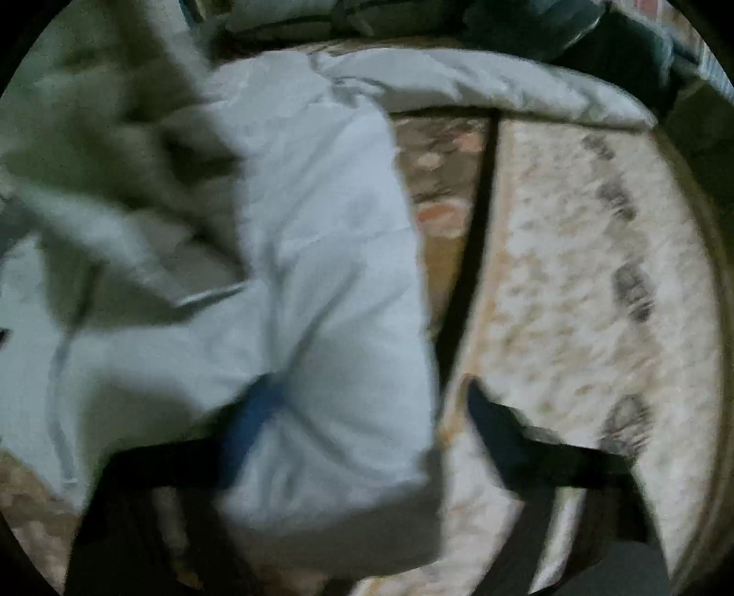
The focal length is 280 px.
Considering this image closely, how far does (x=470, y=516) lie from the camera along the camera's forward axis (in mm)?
106

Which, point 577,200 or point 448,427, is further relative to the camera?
point 577,200

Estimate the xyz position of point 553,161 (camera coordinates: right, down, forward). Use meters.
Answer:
(0.184, -0.138, 0.211)

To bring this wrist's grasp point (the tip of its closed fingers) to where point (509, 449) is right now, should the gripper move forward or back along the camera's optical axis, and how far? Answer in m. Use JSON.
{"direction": "back", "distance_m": 0.063}

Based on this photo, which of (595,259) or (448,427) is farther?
(595,259)

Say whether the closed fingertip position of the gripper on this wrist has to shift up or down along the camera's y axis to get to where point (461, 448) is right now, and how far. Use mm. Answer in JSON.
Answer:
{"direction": "down", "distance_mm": 38}

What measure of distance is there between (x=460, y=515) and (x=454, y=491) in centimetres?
1.5

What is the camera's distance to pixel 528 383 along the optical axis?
0.443 ft

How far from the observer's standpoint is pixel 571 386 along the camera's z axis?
0.424 ft

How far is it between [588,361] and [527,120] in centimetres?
28.1

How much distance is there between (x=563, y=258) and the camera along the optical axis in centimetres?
16.6

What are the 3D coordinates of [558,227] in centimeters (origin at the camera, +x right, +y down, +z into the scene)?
(14.8, -5.7, 17.7)

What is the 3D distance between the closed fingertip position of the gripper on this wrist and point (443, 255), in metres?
0.092

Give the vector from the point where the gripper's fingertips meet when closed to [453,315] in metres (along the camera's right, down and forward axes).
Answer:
(0.048, -0.028, 0.026)

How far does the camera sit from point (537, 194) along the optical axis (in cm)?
19.3

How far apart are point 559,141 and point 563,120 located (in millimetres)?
74

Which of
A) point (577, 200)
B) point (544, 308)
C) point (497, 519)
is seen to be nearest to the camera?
point (497, 519)

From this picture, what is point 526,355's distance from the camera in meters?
0.142

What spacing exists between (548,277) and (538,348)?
0.169 ft

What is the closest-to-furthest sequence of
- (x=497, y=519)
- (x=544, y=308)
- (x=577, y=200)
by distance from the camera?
1. (x=497, y=519)
2. (x=544, y=308)
3. (x=577, y=200)

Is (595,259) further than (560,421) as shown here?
Yes

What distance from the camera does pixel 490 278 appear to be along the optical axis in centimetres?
16.3

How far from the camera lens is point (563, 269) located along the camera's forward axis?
0.533ft

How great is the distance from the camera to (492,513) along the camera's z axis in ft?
0.346

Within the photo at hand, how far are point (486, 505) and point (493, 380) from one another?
0.228 feet

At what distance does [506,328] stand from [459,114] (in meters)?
0.239

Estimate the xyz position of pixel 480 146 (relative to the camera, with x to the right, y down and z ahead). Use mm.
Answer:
(104, -142, 219)
